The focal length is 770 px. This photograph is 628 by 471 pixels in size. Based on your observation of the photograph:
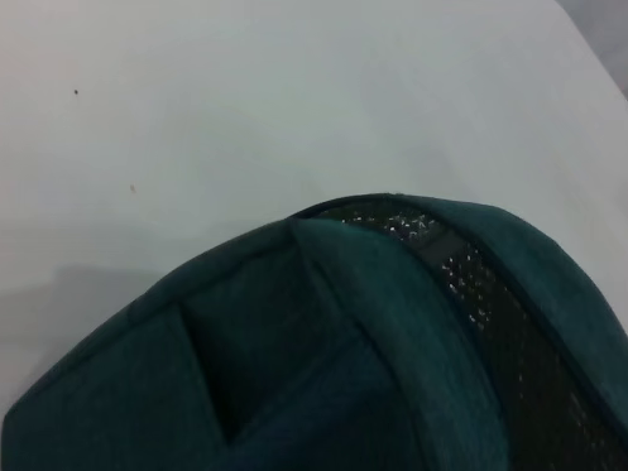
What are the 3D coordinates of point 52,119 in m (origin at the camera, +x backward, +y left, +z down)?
(-0.379, 0.130, -0.058)

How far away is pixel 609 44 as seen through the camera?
1.17 meters

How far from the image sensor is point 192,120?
43.9cm

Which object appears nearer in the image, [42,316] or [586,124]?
[42,316]

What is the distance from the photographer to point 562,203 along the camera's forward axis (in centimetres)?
65.7

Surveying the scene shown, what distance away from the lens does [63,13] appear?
0.42 metres

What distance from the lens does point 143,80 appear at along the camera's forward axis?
0.43 metres

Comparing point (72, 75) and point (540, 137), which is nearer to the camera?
point (72, 75)

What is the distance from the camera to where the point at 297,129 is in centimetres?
49.4

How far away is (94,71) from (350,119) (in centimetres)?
18.9

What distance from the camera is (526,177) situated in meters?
0.64

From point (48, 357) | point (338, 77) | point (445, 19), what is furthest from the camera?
point (445, 19)

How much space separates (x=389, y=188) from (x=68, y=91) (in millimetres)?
224

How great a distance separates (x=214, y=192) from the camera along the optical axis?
0.42 metres

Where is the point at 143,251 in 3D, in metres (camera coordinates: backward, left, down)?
(-0.374, 0.084, 0.008)

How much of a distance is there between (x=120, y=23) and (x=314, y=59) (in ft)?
0.49

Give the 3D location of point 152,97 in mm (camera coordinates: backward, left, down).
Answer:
(-428, 90, -77)

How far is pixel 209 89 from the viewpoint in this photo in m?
0.46

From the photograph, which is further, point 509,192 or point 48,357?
point 509,192

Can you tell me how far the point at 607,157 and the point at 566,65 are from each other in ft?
0.37

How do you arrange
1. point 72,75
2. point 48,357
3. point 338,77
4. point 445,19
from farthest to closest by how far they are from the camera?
point 445,19, point 338,77, point 72,75, point 48,357

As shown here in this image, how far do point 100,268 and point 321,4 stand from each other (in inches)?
12.24

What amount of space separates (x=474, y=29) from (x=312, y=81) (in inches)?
9.84
